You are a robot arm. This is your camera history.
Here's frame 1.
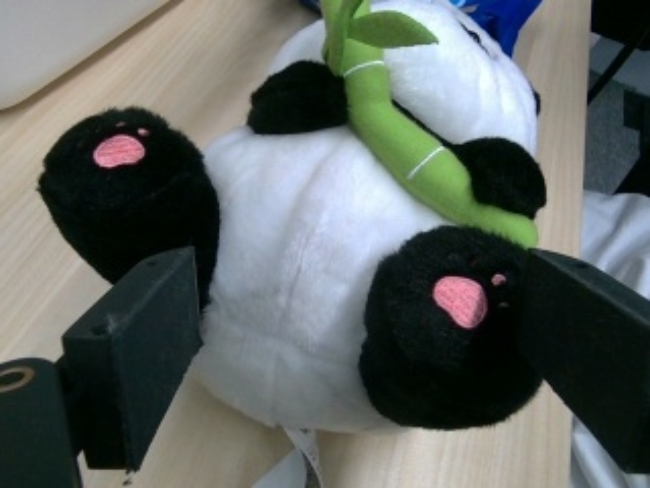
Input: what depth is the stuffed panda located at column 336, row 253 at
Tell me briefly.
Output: About 13.5 centimetres.
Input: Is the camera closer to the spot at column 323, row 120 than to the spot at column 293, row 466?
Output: Yes.
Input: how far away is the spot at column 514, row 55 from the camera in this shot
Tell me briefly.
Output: 36.2 centimetres from the camera.
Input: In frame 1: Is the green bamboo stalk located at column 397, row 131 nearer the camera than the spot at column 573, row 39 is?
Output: Yes.
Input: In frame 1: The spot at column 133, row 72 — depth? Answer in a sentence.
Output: It's 30.1 centimetres away.
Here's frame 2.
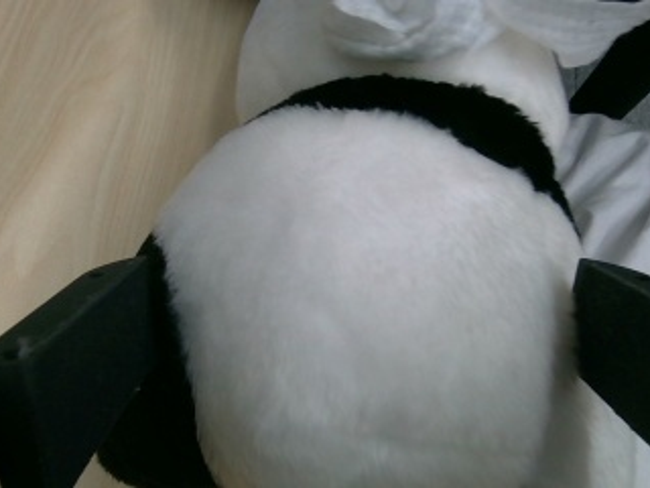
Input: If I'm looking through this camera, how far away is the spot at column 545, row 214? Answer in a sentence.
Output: That's 11.0 centimetres.
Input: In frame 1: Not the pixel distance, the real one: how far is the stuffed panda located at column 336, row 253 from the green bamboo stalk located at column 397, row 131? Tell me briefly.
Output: Straight line: 4.8 centimetres.
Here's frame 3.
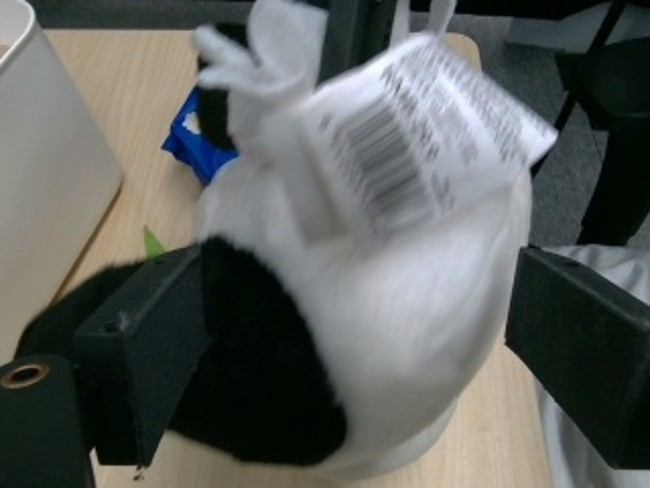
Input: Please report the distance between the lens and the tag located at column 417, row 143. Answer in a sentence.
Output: That's 10.5 centimetres.
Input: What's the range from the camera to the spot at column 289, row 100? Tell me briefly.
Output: Depth: 10.7 centimetres.
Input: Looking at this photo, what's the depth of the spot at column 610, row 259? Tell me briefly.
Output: Maybe 39.8 centimetres.
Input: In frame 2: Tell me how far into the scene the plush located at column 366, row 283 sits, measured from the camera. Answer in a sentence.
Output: Its depth is about 9.6 centimetres.
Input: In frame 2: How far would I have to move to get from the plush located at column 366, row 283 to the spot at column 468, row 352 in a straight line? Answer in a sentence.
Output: It's about 2.6 centimetres.
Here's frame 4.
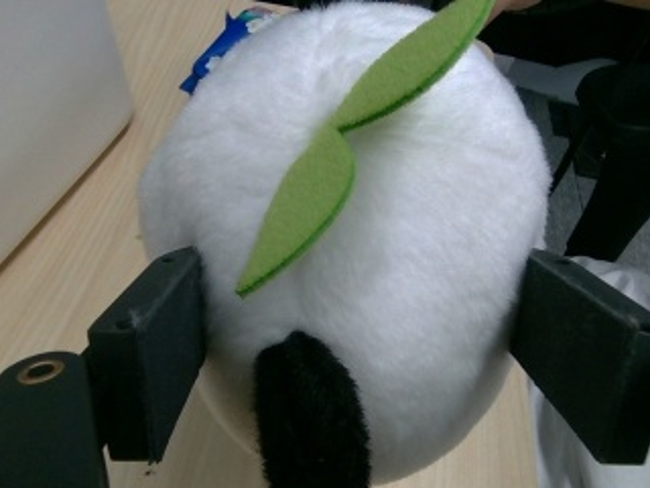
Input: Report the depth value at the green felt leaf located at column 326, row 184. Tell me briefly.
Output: 7.9 centimetres.
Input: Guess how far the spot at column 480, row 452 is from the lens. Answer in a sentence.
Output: That's 25.1 centimetres.
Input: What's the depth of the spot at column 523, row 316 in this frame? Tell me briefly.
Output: Depth: 9.4 centimetres.
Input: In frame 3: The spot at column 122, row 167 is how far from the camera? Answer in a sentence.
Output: It's 38.3 centimetres away.
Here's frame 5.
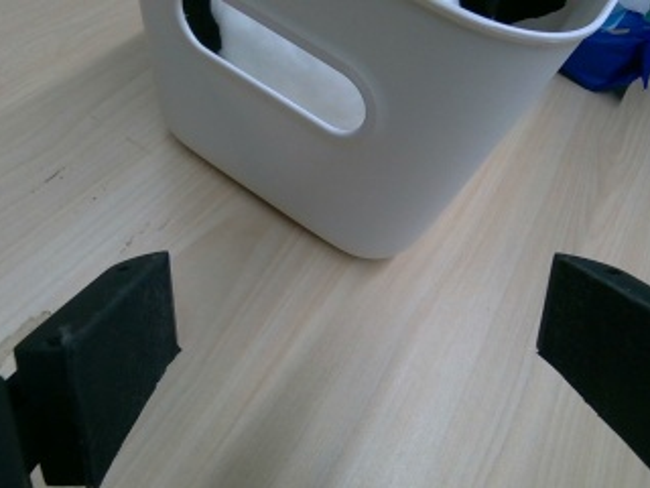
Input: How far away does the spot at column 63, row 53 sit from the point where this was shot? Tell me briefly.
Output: Roughly 27.8 centimetres.
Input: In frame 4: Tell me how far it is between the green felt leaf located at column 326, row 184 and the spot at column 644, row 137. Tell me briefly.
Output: Somewhere around 39.7 centimetres.
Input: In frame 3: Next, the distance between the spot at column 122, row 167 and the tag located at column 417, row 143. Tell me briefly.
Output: Close to 34.5 centimetres.
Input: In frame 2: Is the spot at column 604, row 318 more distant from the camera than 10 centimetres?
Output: No.
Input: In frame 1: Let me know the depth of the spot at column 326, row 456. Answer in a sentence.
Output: I'd say 20.1 centimetres.
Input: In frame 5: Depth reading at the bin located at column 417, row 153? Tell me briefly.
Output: Depth: 16.9 centimetres.
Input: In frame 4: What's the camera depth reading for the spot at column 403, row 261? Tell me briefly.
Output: Roughly 8.4 centimetres.
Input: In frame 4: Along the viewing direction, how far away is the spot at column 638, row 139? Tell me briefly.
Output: 36.6 centimetres from the camera.
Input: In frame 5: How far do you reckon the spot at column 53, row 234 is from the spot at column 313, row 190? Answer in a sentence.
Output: My estimate is 13.2 centimetres.
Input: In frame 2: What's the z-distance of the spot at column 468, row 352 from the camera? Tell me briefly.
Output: Close to 9.5 centimetres.
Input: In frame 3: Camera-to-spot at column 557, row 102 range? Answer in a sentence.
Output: The depth is 126.8 centimetres.
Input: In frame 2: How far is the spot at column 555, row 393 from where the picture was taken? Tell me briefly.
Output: Estimated at 8.8 centimetres.
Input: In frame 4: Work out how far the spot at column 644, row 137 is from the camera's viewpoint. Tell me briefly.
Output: Around 36.5 centimetres.
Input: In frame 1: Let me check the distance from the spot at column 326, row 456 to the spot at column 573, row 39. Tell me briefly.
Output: Straight line: 39.4 centimetres.
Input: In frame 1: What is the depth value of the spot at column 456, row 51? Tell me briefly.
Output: About 18.0 centimetres.
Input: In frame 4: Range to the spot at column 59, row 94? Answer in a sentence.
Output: That's 27.4 centimetres.
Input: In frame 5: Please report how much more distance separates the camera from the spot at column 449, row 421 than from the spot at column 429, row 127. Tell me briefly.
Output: Something like 5.5 centimetres.
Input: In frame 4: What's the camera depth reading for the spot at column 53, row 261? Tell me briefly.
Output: Maybe 29.1 centimetres.
